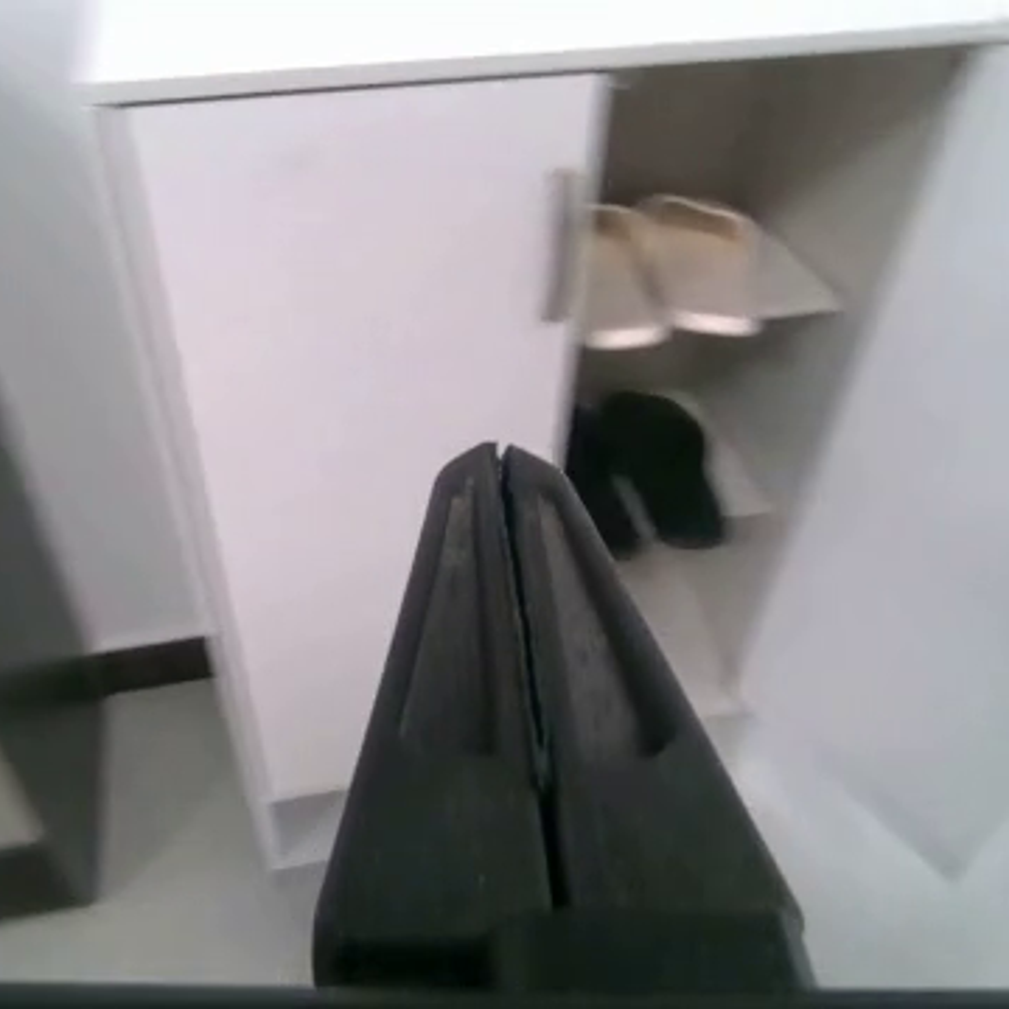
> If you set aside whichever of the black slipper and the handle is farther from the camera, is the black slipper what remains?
no
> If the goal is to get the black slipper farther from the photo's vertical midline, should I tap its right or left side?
left
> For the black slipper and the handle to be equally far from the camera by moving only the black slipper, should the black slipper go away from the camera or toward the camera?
toward the camera
